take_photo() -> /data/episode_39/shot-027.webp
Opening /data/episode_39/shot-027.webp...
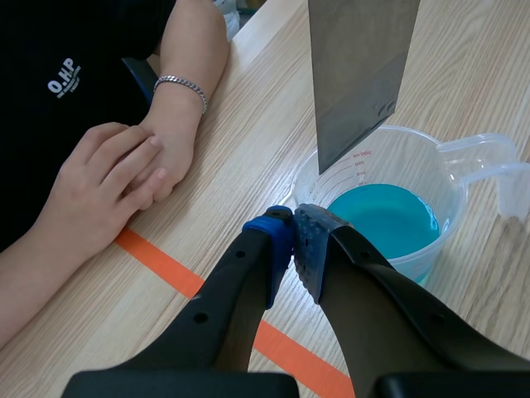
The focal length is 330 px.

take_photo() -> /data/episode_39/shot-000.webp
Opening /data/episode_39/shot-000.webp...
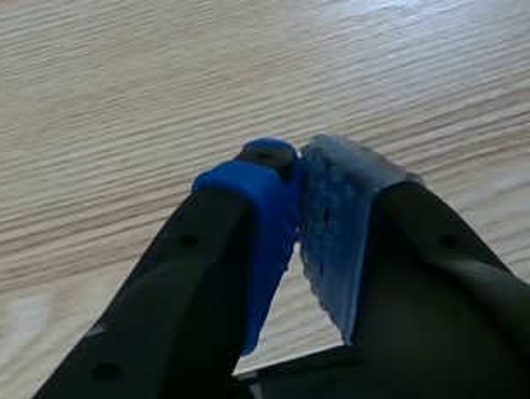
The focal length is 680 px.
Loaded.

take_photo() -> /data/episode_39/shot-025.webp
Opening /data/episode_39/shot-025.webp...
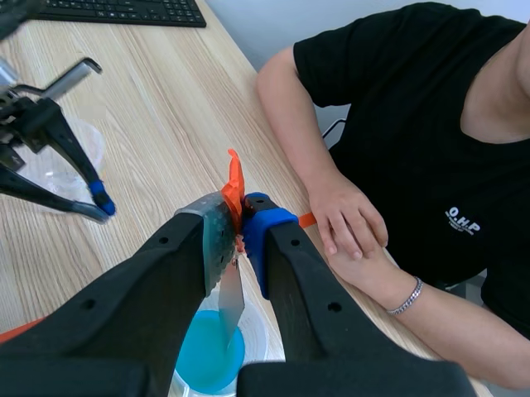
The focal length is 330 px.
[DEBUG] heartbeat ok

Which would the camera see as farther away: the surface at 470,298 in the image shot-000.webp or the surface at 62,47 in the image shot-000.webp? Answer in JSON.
{"value": "surface at 62,47 in the image shot-000.webp"}

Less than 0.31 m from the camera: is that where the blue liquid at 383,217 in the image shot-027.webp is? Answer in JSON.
{"value": true}

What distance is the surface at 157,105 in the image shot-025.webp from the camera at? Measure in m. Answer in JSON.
{"value_m": 0.532}

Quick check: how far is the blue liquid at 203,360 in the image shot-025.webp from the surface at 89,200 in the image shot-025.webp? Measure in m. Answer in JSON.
{"value_m": 0.237}

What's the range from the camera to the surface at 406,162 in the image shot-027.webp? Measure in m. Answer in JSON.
{"value_m": 0.208}

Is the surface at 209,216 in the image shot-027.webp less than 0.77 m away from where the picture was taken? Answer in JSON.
{"value": true}

